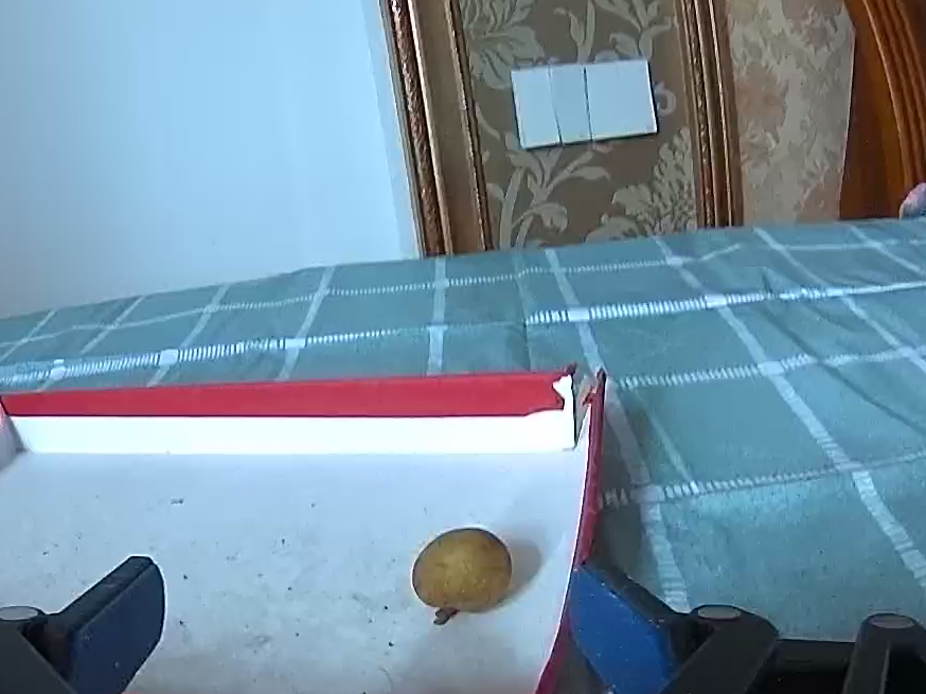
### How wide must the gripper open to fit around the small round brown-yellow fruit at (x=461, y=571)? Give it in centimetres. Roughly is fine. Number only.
3

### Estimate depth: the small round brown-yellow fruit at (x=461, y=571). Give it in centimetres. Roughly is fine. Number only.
23

